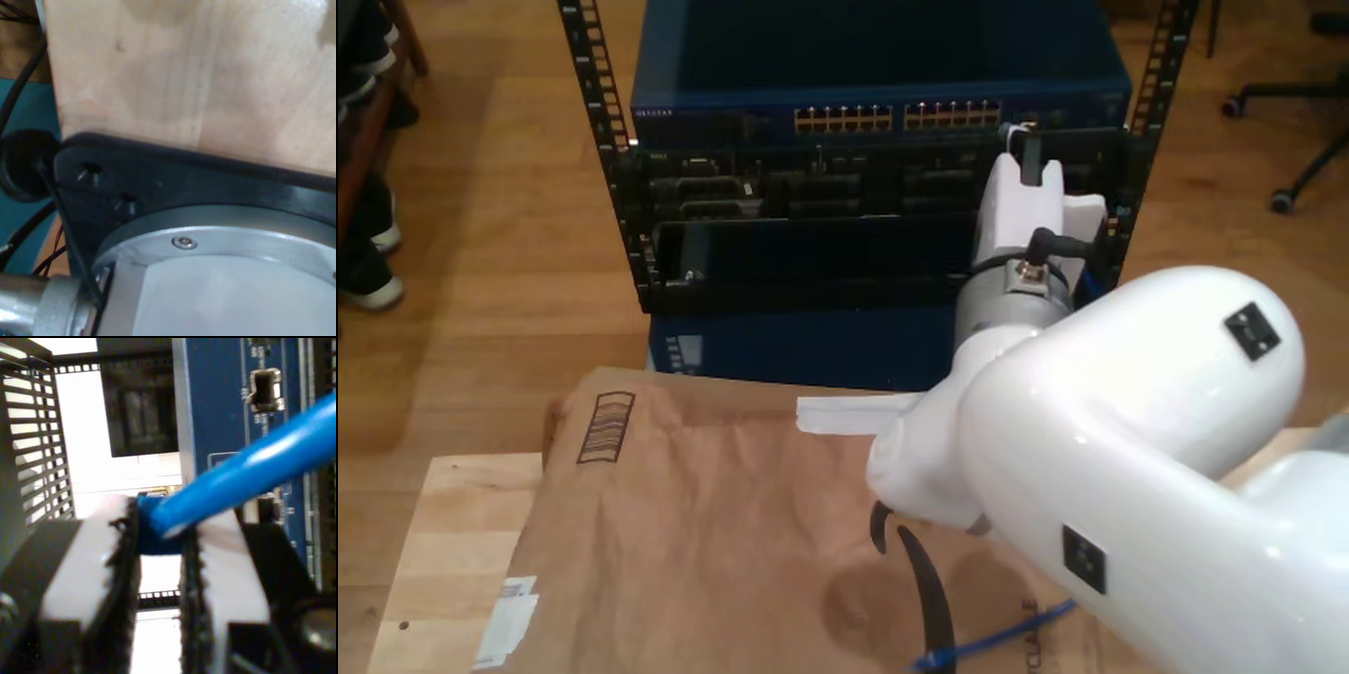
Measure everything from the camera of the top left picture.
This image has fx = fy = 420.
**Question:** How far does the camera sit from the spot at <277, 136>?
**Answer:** The distance from the camera to the spot at <277, 136> is 11.2 cm.

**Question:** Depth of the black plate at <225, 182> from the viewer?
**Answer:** From the lens, the black plate at <225, 182> is about 12.2 cm away.

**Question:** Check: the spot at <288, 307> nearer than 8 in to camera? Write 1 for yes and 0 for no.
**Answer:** 1

